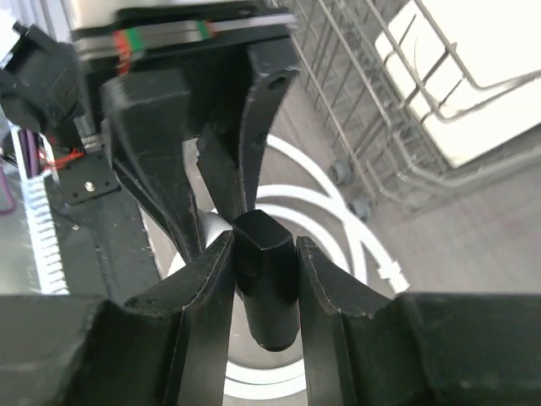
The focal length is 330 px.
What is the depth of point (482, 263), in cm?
40.8
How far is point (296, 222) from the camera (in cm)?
40.7
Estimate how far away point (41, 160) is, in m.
0.43
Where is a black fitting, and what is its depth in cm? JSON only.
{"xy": [265, 262], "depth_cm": 11.5}
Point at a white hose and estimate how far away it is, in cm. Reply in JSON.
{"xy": [250, 384], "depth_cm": 34.3}
